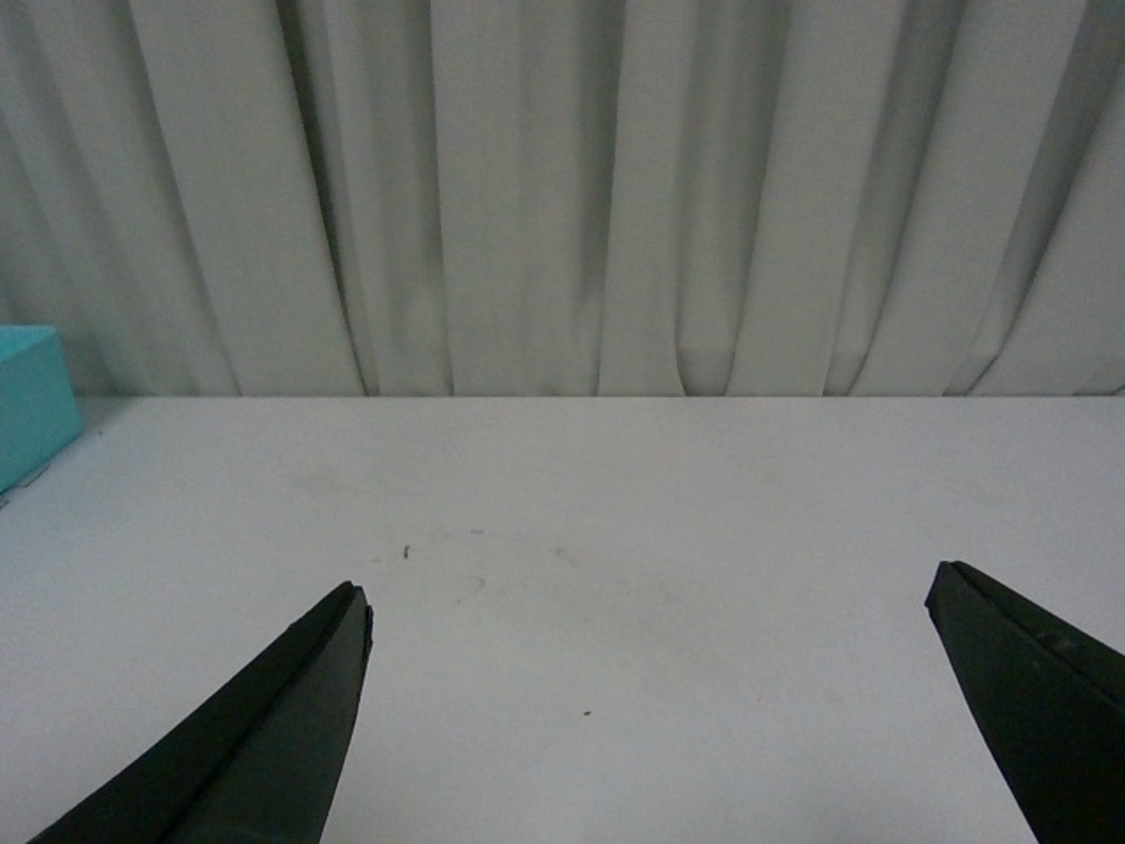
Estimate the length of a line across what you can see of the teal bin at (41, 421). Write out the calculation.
Actual size: about 11.8 cm
Edges: (41, 327), (41, 465)
Size in pixels = 465 - 327 = 138 px
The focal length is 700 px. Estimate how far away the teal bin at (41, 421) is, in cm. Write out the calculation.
Depth = focal length * actual size / size in pixels = 700 * 11.8 / 138 = 59.9 cm
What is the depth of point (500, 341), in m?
0.64
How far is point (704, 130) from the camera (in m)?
0.55
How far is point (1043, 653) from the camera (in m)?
0.08
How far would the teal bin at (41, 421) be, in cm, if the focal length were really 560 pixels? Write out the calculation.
Depth = focal length * actual size / size in pixels = 560 * 11.8 / 138 = 47.9 cm
